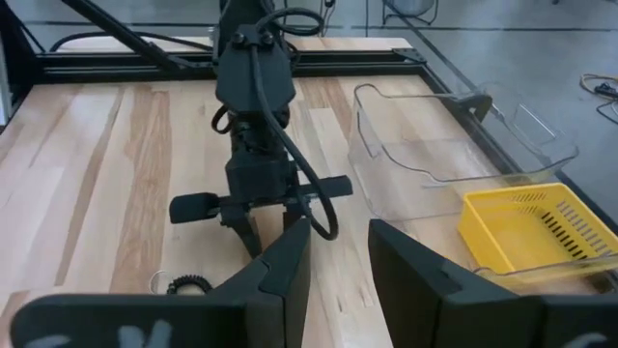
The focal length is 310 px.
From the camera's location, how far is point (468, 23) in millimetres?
3091

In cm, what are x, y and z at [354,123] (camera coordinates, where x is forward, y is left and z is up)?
(41.8, -6.0, 7.0)

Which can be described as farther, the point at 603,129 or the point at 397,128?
the point at 603,129

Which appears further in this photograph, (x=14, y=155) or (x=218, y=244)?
(x=14, y=155)

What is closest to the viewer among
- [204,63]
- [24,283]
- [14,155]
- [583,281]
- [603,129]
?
[24,283]

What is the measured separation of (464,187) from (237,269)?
332 mm

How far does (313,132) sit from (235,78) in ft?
0.90

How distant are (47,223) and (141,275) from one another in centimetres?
13.3

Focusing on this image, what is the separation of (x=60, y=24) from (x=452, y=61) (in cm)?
297.3

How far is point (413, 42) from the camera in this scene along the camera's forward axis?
2.74 metres

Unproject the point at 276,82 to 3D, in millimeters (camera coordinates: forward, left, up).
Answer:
(243, 25, 72)

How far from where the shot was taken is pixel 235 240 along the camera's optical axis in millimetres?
358

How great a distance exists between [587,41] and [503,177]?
395.8 centimetres

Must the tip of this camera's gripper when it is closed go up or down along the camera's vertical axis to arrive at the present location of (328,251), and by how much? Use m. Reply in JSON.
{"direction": "down", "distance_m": 0.068}

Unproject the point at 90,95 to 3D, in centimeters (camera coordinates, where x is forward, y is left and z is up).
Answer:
(51.0, 36.0, 13.3)

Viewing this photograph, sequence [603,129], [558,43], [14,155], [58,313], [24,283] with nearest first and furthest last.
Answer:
[58,313] → [24,283] → [14,155] → [603,129] → [558,43]

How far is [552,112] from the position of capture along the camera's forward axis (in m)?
2.21

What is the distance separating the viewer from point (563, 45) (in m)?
3.02

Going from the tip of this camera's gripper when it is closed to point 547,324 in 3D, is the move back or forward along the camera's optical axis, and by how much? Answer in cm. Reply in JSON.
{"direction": "back", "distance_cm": 7.3}

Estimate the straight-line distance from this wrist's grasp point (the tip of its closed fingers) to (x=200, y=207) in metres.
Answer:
0.23

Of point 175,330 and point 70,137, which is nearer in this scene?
point 175,330

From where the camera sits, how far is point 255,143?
295 mm

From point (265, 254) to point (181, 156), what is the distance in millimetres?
401

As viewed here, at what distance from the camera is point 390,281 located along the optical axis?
3.30 inches

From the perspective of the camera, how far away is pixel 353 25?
284.8 centimetres

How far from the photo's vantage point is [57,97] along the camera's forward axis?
1.632 ft

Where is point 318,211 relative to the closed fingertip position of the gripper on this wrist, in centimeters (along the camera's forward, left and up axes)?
(28.9, 0.0, -2.6)
